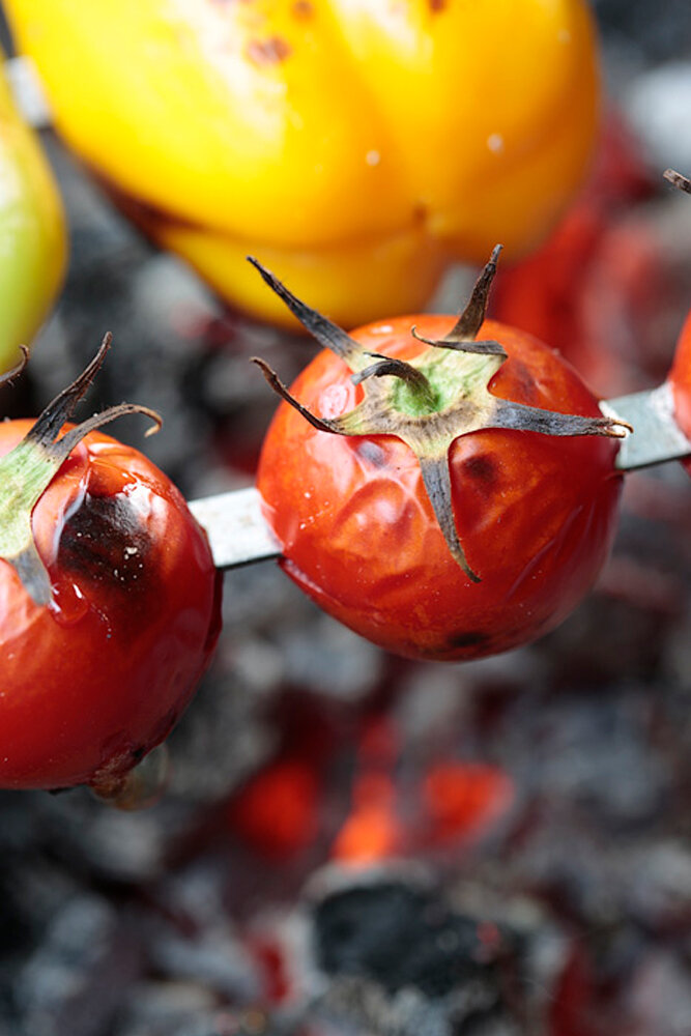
Is the roasted tomato at (438, 480) nearer to the camera than the burnt coal chunk at (397, 941), or the other way round?
Answer: roasted tomato
So how far away from us is the spot at (345, 287) in this picture (millimeters)? Just the number.
Answer: 301
I need to know: is the dried calyx at (430, 395) nearer the camera than the spot at (650, 260) is? Reply YES or NO.
Answer: YES
Range to the spot at (344, 743) (millimeters)? Just the number.
Answer: 368
Say whether the spot at (264, 78) is located less than 600 mm from the camera that shot this. Reply YES or NO.
Answer: YES
Compute the norm of the vector from the dried calyx at (430, 395) to the burnt coal chunk at (397, 941). Give it in millimeters. Just the number.
Answer: 130
Taking depth into account, what's the distance between the spot at (345, 287) and the roasted tomato at (438, 480) (millimeters)? Just the number.
Answer: 99
